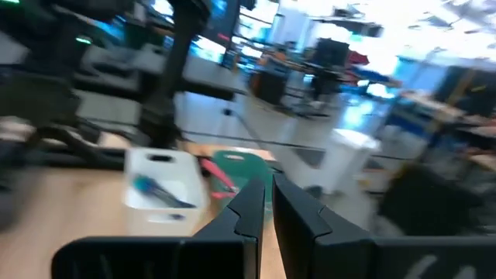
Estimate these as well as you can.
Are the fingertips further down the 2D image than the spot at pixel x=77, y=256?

no

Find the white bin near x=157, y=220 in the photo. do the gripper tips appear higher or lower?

higher

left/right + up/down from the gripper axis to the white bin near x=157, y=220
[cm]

left: 15.6, then down: 21.1

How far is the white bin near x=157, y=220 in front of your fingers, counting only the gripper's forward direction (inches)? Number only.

9.5

